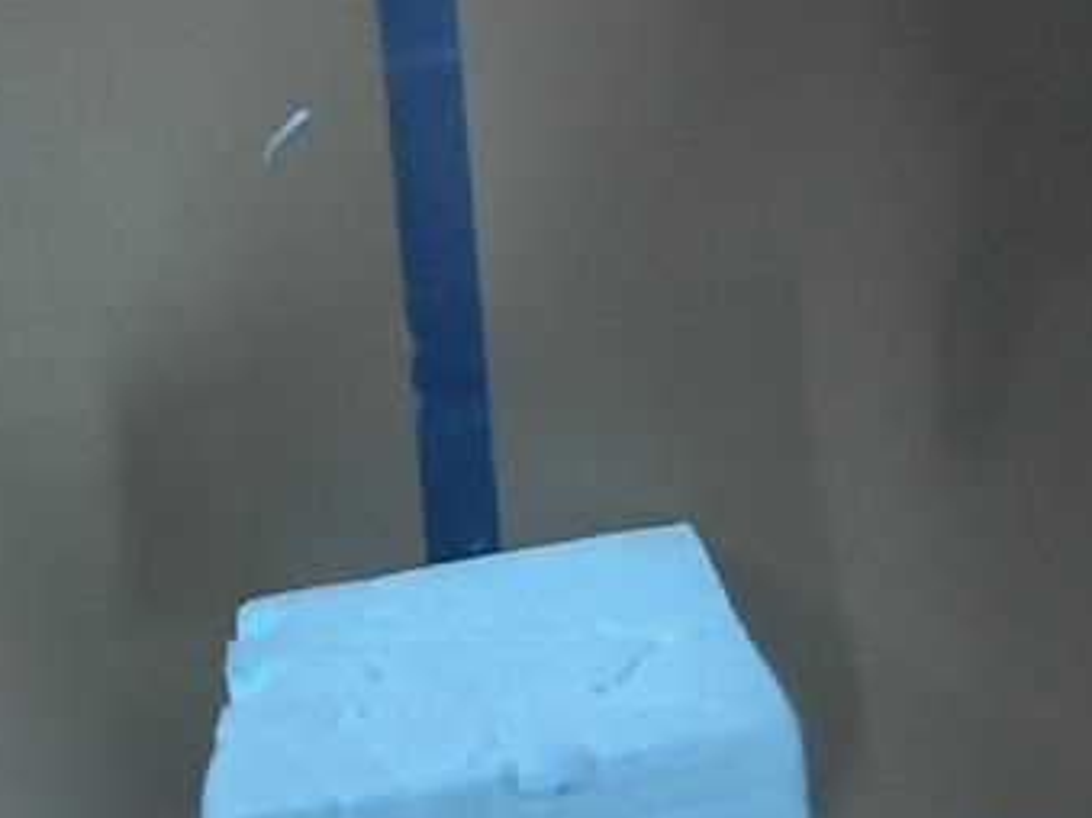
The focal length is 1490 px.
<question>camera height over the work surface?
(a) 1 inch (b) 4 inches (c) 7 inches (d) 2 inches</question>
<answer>(c) 7 inches</answer>
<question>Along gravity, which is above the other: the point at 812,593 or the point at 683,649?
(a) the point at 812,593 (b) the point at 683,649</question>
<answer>(b) the point at 683,649</answer>
